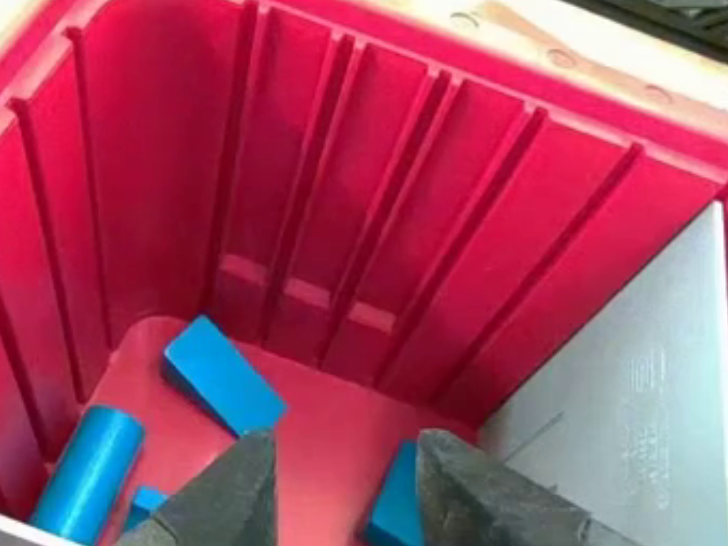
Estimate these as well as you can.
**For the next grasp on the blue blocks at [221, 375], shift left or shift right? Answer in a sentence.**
Measured against the claw, the blue blocks at [221, 375] lies left.

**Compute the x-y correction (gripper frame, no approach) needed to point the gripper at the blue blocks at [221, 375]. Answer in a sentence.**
To center the blue blocks at [221, 375] on the tool axis, the gripper moves 0.043 meters to the left and 0.082 meters down.

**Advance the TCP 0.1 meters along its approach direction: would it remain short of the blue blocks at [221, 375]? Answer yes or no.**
Yes.

